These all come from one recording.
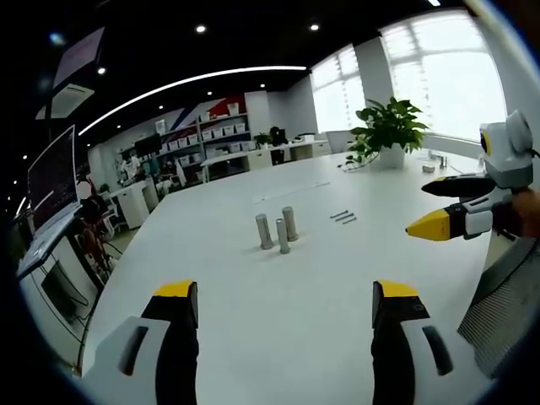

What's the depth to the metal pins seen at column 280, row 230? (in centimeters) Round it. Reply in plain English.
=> I'd estimate 31cm.
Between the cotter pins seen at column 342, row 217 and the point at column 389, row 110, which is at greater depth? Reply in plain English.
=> Probably the point at column 389, row 110.
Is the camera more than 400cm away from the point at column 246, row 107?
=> Yes
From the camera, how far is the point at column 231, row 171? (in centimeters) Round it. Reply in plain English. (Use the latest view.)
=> It's 418cm away.
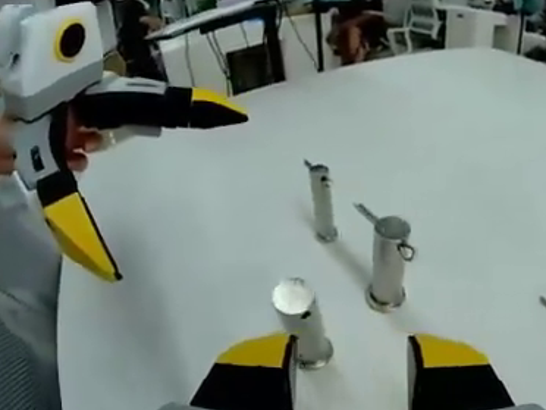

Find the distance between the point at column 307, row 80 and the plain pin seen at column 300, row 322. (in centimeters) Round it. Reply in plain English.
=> Roughly 56cm in a straight line.
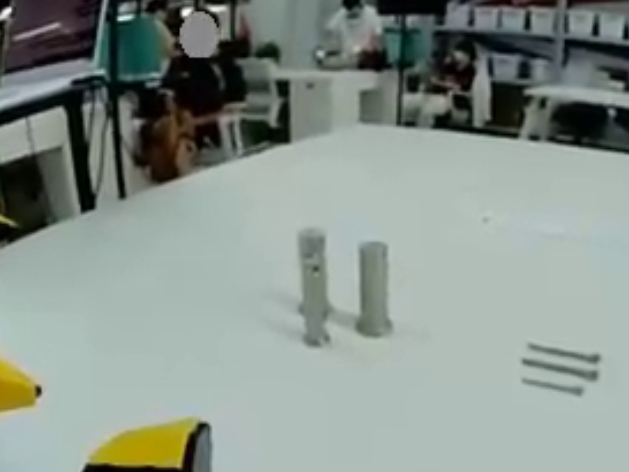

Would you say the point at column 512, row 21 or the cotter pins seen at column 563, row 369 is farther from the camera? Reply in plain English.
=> Looks like the point at column 512, row 21.
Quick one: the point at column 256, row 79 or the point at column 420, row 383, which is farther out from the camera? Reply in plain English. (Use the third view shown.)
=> The point at column 256, row 79 is farther.
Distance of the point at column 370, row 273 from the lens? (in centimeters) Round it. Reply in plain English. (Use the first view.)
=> It's about 22cm away.
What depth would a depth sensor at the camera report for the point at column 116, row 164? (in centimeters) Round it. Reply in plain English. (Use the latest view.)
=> Estimated at 193cm.
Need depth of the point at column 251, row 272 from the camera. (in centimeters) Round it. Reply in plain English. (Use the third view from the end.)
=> I'd estimate 27cm.
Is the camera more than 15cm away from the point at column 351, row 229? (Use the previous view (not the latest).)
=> Yes
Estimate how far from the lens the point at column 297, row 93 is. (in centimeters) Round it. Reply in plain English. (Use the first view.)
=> 488cm, roughly.
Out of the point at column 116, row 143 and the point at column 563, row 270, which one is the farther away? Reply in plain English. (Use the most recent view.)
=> My answer is the point at column 116, row 143.
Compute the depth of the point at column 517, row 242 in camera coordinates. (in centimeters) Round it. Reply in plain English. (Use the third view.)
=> Looks like 48cm.
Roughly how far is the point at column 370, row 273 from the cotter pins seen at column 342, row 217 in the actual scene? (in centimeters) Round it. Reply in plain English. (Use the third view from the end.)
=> Somewhere around 19cm.
